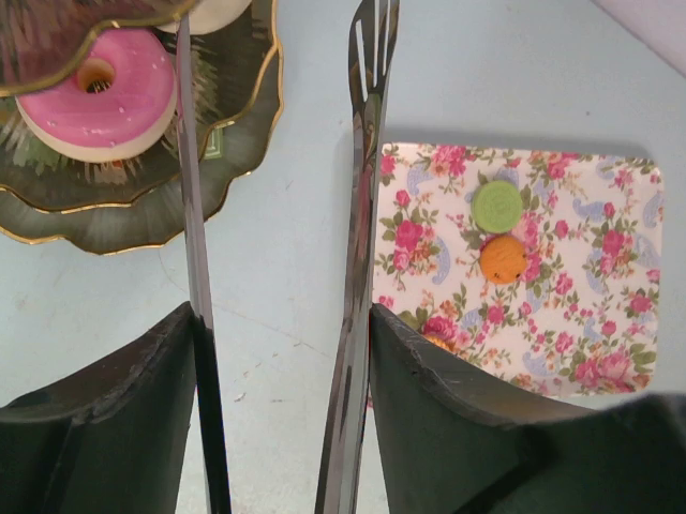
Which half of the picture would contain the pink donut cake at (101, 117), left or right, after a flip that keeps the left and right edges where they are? left
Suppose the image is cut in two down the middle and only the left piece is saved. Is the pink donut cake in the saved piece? yes
